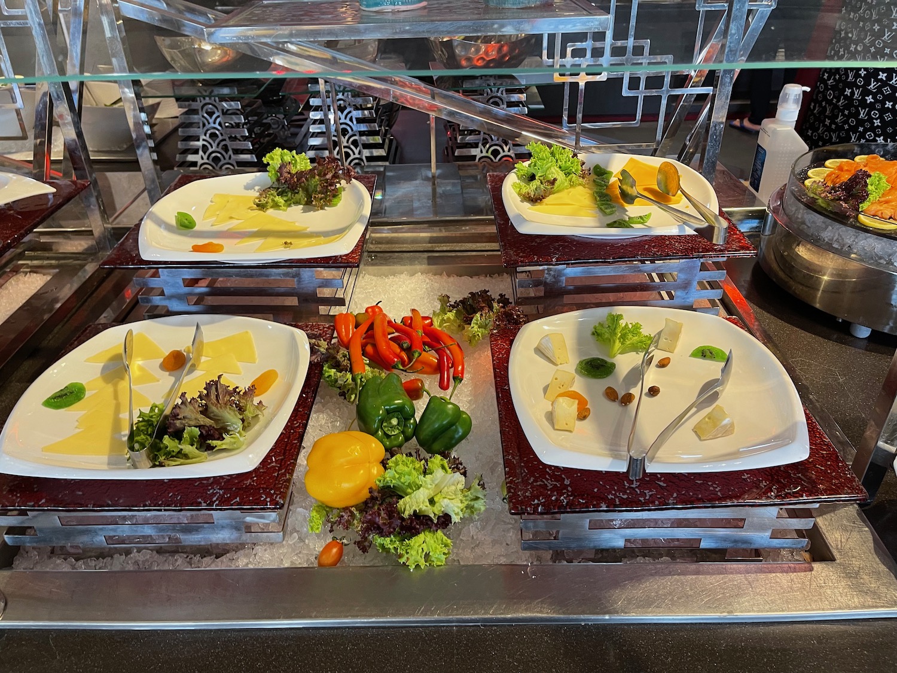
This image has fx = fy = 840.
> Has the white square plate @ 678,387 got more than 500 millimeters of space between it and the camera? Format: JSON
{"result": true}
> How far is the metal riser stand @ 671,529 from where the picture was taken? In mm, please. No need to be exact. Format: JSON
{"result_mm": 860}
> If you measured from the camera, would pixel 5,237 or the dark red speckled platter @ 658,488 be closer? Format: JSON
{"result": "dark red speckled platter @ 658,488"}
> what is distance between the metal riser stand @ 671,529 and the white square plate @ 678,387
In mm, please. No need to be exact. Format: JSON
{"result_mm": 189}
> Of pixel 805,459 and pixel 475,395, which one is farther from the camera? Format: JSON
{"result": "pixel 475,395"}
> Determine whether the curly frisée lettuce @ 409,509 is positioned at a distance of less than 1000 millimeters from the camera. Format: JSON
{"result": true}
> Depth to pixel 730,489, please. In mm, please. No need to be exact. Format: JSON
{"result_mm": 837}
